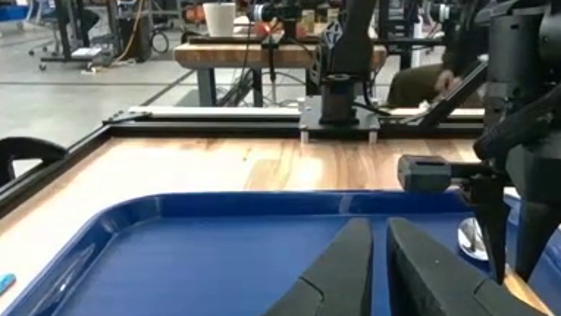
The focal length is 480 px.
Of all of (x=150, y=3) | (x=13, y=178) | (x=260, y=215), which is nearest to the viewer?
(x=260, y=215)

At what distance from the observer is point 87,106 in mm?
4038

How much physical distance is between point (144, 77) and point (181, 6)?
45.97 inches

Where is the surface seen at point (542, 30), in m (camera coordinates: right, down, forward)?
(0.169, -0.082, 0.287)

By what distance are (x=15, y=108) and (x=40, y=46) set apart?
7.403 feet

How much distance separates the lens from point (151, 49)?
221.07 inches

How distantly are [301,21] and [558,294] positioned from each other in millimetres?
1657

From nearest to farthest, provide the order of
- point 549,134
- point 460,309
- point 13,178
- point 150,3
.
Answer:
point 460,309 → point 549,134 → point 13,178 → point 150,3

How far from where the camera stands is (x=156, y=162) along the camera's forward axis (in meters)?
0.69

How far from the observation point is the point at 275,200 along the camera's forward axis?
1.667 ft

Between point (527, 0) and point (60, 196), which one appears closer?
point (527, 0)

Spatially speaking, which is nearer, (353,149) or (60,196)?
(60,196)

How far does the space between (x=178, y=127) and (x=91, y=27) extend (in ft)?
17.73

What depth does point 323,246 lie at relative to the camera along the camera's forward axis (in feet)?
1.49

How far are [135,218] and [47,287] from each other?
0.388ft

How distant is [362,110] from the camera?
77.8 centimetres

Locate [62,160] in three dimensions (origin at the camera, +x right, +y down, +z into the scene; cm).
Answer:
(-28.5, 0.4, 66.6)

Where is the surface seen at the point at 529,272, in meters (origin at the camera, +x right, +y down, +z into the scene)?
(0.194, 0.090, 0.349)

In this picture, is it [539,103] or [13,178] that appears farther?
[13,178]

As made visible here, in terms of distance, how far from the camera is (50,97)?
4.32m

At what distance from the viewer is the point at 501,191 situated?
0.34 m

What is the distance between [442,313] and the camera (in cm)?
6.5

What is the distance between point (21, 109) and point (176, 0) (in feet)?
7.41
